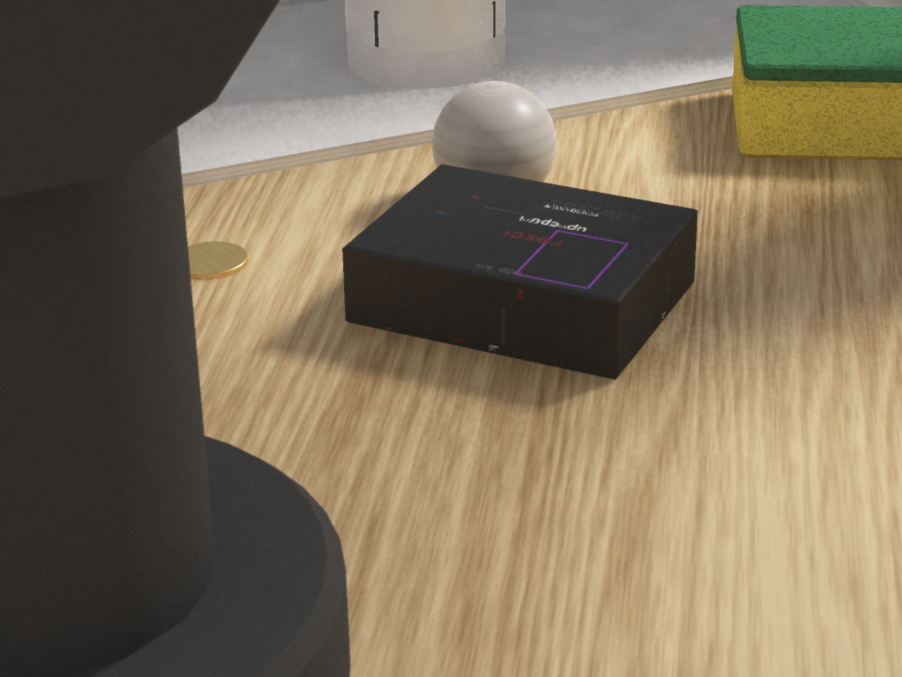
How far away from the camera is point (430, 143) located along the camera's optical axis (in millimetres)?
728

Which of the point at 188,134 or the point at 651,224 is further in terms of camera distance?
the point at 188,134

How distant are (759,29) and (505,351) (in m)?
0.210

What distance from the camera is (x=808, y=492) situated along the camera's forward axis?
1.698ft

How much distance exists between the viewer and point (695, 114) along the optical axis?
2.459ft

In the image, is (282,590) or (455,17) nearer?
(282,590)

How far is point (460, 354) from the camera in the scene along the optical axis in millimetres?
586

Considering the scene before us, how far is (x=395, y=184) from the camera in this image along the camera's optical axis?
0.696m

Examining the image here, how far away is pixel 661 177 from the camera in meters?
0.698

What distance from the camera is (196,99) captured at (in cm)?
33.6

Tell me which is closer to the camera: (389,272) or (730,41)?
(389,272)

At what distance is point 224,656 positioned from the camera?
40.3cm

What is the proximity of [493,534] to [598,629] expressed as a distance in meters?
0.047

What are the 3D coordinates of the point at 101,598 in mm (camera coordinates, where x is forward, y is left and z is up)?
(394, 70, -52)

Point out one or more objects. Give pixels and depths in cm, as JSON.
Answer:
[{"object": "box", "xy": [522, 269], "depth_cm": 57.6}, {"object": "ball", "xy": [496, 132], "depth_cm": 65.1}]

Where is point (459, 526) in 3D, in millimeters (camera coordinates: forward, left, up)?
(506, -2, -48)

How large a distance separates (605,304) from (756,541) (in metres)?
0.093

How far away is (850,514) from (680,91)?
292 mm
